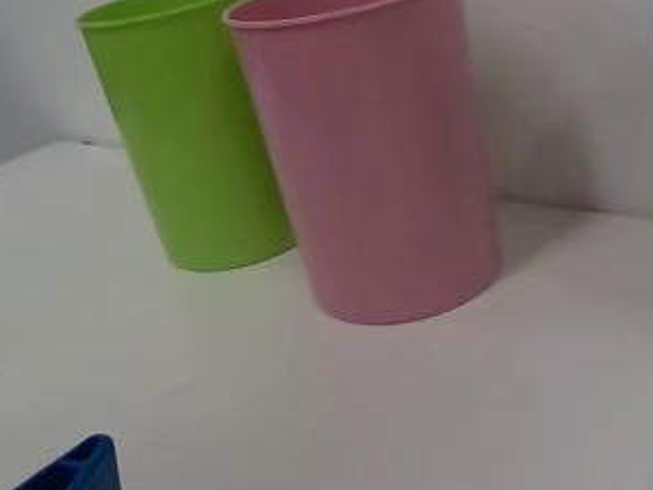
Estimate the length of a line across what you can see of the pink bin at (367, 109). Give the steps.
Real size ≈ 13.8 cm
Edges: (278, 170), (476, 121)
Apparent size = √((476 − 278)² + (170 − 121)²) = 204 px
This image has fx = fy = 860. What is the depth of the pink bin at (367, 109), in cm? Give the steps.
Depth = focal length × real size / apparent size = 860 × 13.8 / 204 = 58.2 cm
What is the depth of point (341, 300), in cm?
60.5
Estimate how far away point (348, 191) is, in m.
0.559
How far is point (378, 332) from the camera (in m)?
0.590
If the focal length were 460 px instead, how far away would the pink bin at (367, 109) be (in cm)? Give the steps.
Depth = focal length × real size / apparent size = 460 × 13.8 / 204 = 31.1 cm
